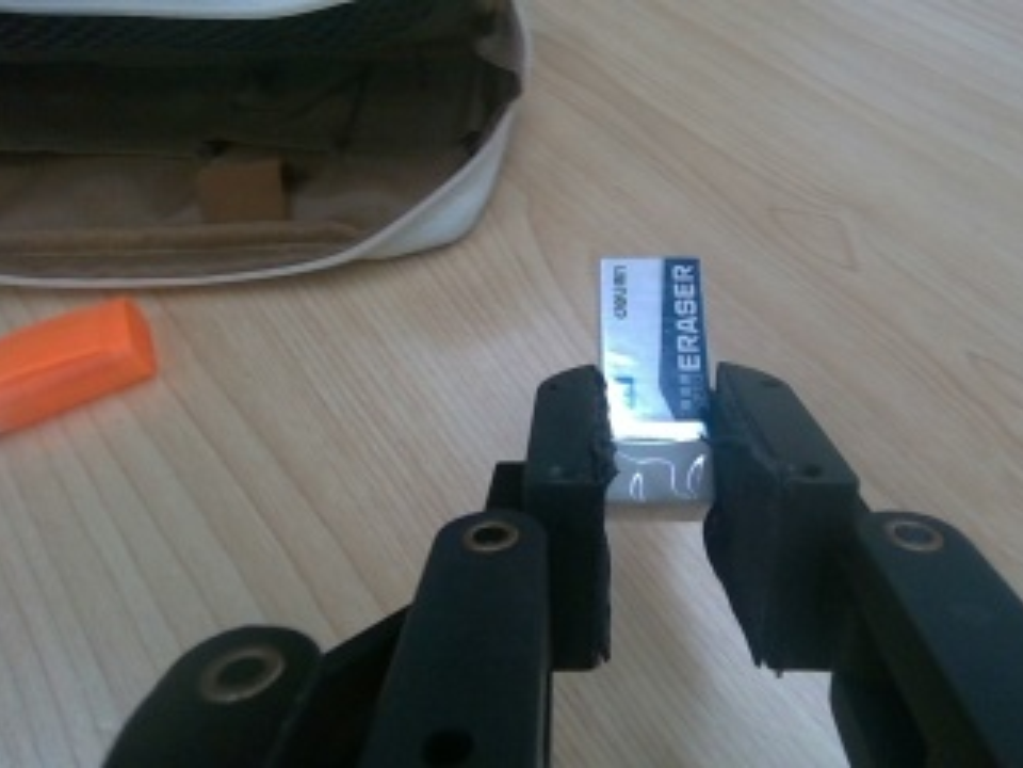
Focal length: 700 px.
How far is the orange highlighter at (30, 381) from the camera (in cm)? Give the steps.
Physical size ≈ 2.4 cm
Edges: (13, 335), (45, 421)
Size in pixels = √((45 - 13)² + (421 - 335)²) = 92 px
Depth = focal length · physical size / size in pixels = 700 · 2.4 / 92 = 18.3 cm
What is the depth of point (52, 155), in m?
0.220
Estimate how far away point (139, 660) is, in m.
0.152
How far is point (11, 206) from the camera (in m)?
0.211
